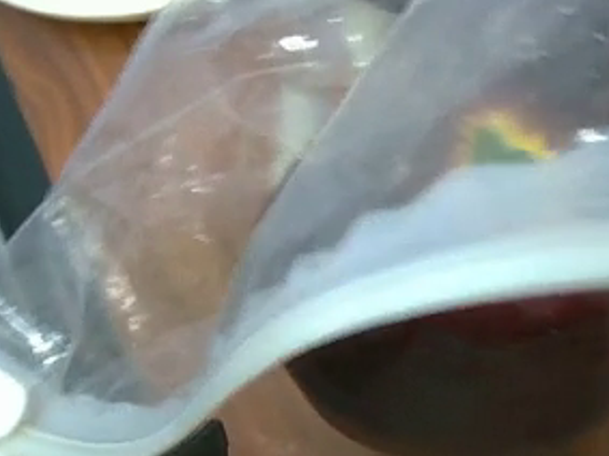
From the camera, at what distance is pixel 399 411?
151 mm

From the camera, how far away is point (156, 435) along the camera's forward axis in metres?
0.132

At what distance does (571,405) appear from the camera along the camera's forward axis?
0.500 ft

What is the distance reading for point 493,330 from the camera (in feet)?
0.457

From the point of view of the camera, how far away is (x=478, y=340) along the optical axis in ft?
0.460

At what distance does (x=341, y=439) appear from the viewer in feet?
0.698

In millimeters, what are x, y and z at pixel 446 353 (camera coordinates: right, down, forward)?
(24, 21, 142)

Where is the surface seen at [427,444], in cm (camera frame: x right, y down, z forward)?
(2.3, 4.1, 15.6)

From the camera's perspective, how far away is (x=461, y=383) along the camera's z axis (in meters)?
0.145

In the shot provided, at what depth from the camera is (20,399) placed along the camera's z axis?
13.9 cm

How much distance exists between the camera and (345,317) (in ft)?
0.389

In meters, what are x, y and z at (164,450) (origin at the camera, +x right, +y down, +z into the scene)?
(-0.021, 0.034, 0.130)
